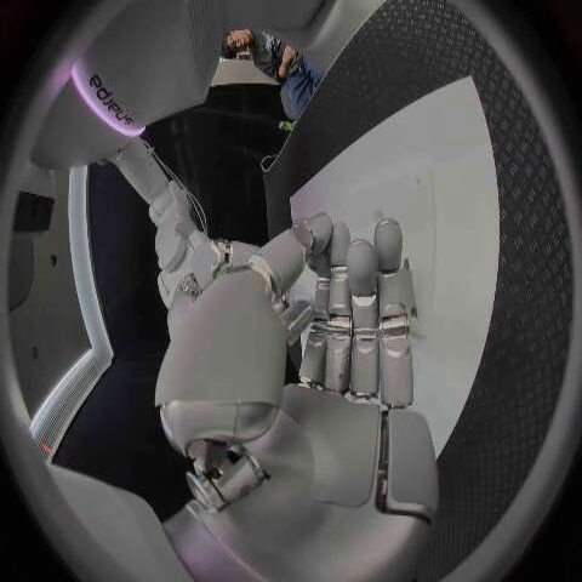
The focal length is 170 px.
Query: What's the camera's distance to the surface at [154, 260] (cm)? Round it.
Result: The camera is 113 centimetres from the surface at [154, 260].
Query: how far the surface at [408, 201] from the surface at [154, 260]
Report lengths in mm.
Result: Just about 1650 millimetres.
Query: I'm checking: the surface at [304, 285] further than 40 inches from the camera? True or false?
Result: False
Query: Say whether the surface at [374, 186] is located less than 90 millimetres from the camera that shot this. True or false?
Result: False
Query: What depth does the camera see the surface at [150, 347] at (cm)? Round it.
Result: That's 144 centimetres.
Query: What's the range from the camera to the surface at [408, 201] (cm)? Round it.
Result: It's roughly 12 centimetres from the lens.
